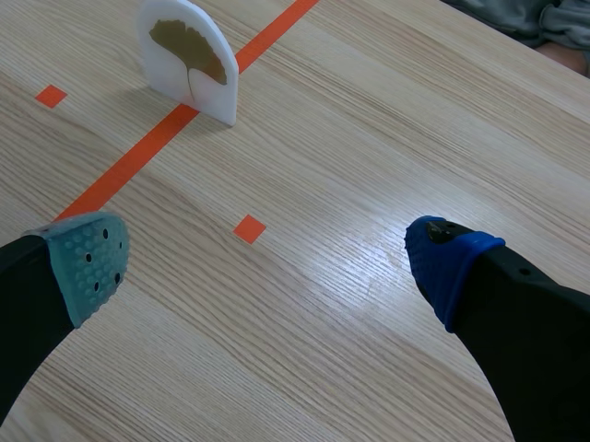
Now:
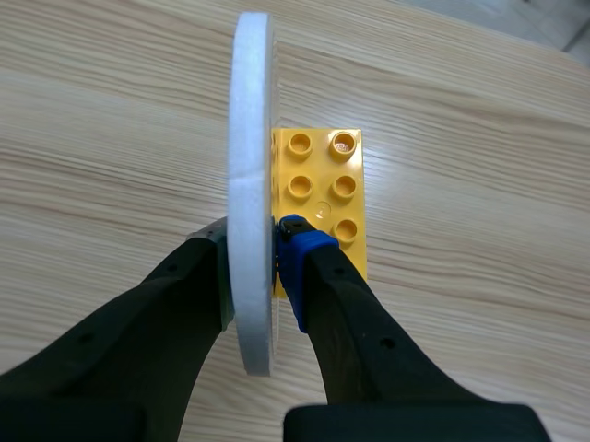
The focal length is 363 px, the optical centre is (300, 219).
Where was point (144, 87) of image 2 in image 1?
[423, 83]
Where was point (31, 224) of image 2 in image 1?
[355, 132]
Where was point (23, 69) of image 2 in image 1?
[360, 55]
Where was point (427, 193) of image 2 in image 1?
out of view
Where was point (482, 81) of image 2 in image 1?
out of view
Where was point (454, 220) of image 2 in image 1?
out of view
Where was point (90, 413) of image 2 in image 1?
on the gripper
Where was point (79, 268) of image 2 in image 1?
[377, 163]
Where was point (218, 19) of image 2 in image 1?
[471, 59]
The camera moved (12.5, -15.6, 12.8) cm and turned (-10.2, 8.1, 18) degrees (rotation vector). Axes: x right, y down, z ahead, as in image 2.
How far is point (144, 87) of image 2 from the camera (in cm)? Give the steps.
In image 1: (423, 83)
Lens distortion: small
Without the rotation = (423, 83) rotated by (10.2, -8.1, -18) degrees = (317, -17)
Parallax in x = 317 - 144 = 173 px
Pixels from centre = 317 - 300 = 17 px
Depth = (focal length * move right - pixels from centre * move ahead) / parallax = (363 * 12.5 - 17 * 12.8) / 173 = (4537.5 - 217.6) / 173 = 4319.9 / 173 = 25.0 cm
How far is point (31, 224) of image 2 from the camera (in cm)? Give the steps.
In image 1: (355, 132)
Lens distortion: small
Without the rotation = (355, 132) rotated by (10.2, -8.1, -18) degrees = (264, 56)
Parallax in x = 264 - 31 = 233 px
Pixels from centre = 264 - 300 = -36 px
Depth = (focal length * move right - pixels from centre * move ahead) / parallax = (363 * 12.5 - (-36) * 12.8) / 233 = (4537.5 - (-460.8)) / 233 = 4998.3 / 233 = 21.5 cm
